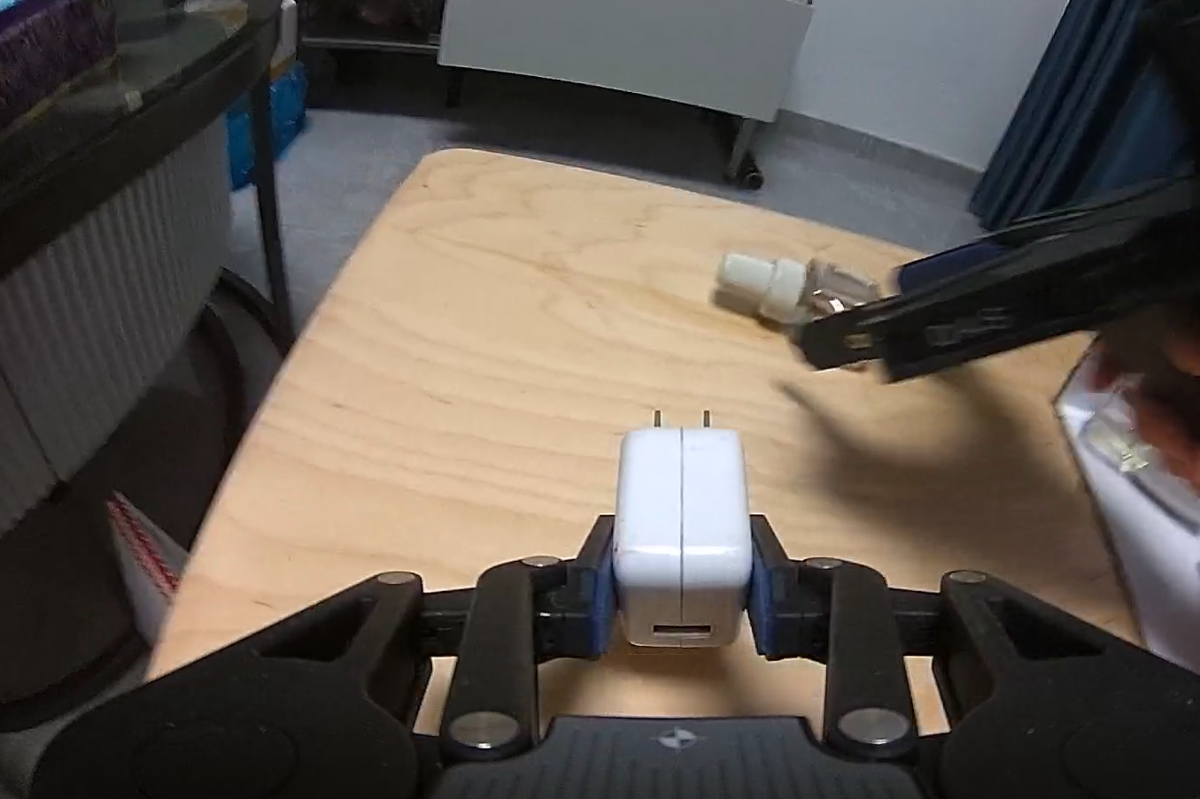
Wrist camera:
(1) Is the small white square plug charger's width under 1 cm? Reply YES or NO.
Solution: NO
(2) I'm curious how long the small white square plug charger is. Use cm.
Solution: About 4.8 cm
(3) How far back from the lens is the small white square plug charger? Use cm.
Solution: About 12.4 cm
